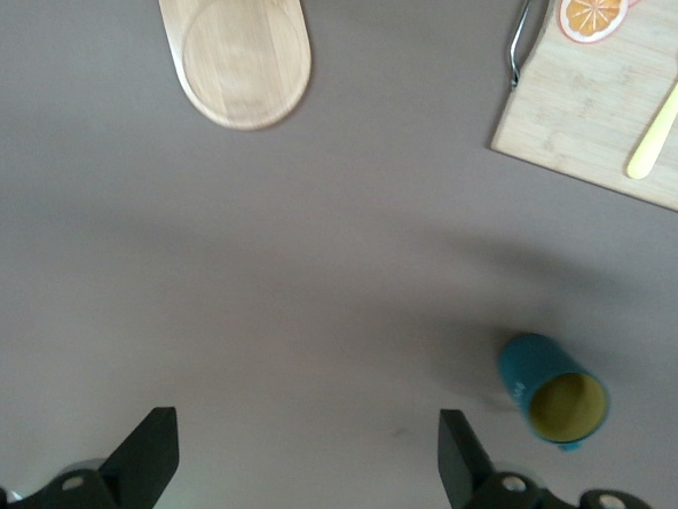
(1) closer to camera: pixel 419,18 or pixel 353,400?
Solution: pixel 419,18
(2) closer to camera: pixel 625,432 or pixel 411,56?
Solution: pixel 411,56
(3) For this image, determine the depth of pixel 538,242. I need it in mm. Roughly is fine.
Solution: 489 mm
(4) Work out how far pixel 109,128 is from the camera's viewpoint. I need it in mm. Roughly is fine.
Solution: 477 mm
(5) What distance separates pixel 544,229 from the camera? I need it in mm. Roughly is fine.
Solution: 486 mm
